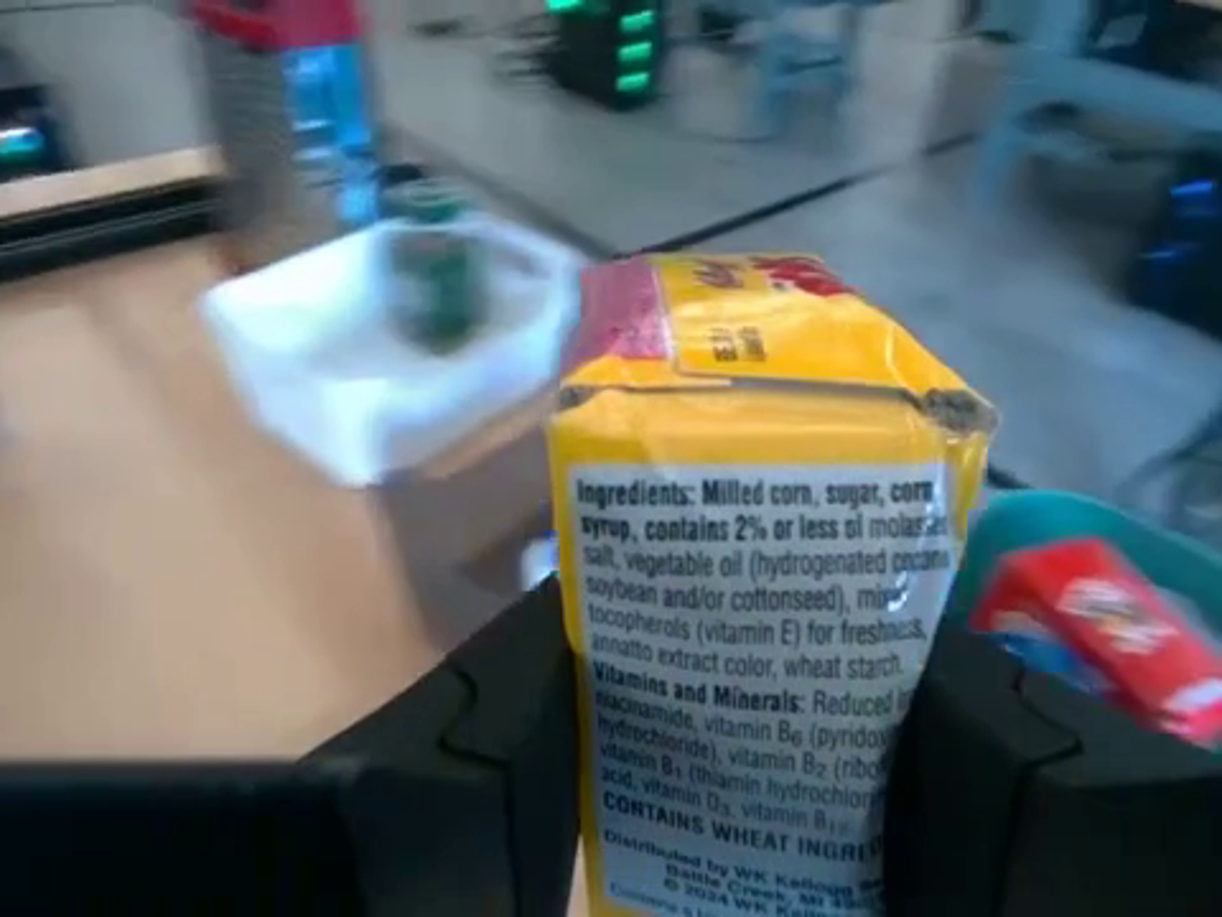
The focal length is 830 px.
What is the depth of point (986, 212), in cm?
301.1
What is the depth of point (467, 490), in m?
0.484
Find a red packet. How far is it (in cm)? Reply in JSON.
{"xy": [1093, 627], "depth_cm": 27.1}
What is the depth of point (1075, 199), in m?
3.169
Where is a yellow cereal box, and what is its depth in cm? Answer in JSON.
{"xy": [767, 551], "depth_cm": 7.2}
